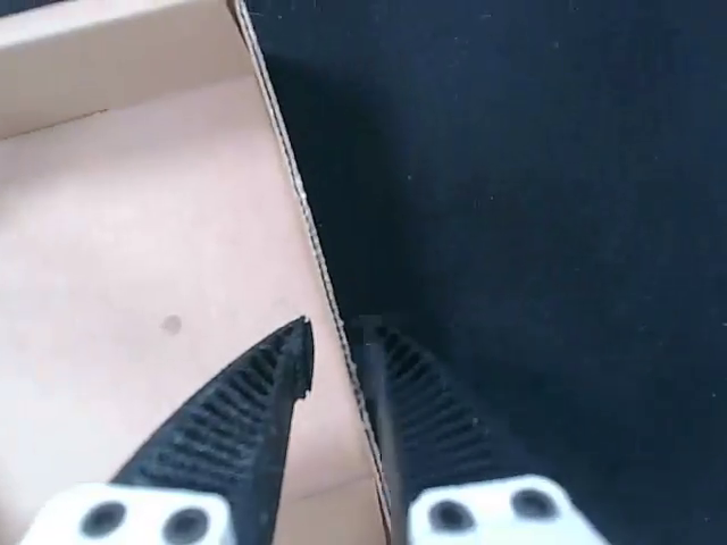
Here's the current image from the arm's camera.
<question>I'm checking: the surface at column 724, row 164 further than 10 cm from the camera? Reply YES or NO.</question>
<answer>YES</answer>
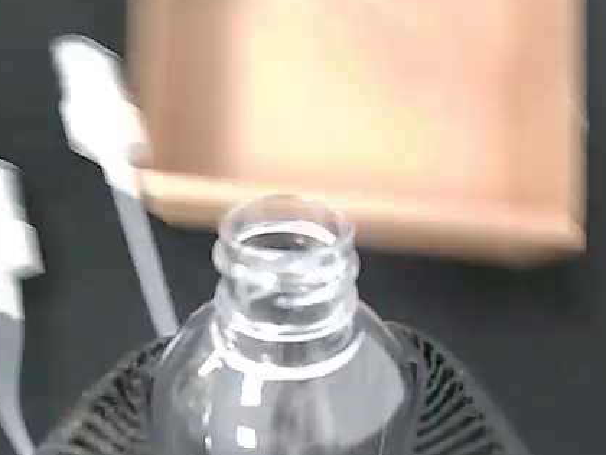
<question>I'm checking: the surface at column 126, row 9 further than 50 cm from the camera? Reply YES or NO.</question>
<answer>NO</answer>
